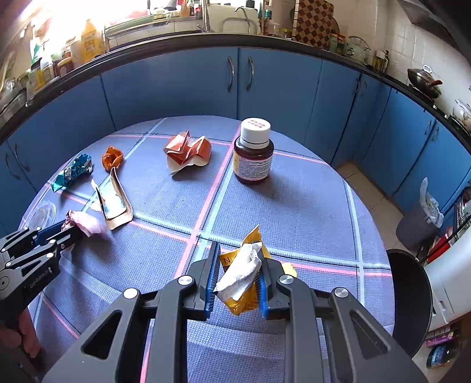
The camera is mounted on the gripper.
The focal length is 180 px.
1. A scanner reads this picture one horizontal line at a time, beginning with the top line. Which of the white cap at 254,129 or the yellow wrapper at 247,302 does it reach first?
the white cap
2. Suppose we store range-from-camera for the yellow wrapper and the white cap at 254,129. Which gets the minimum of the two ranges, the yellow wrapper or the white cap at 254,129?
the yellow wrapper
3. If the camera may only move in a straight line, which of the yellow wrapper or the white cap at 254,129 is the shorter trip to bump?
the yellow wrapper
